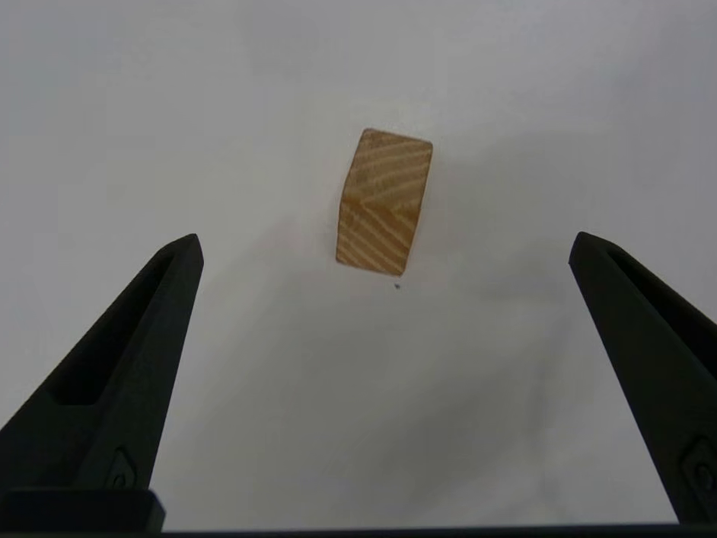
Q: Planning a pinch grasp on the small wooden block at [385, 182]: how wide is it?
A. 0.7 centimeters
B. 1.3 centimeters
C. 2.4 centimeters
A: C.
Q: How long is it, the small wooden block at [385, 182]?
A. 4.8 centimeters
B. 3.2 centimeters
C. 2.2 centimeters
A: A.
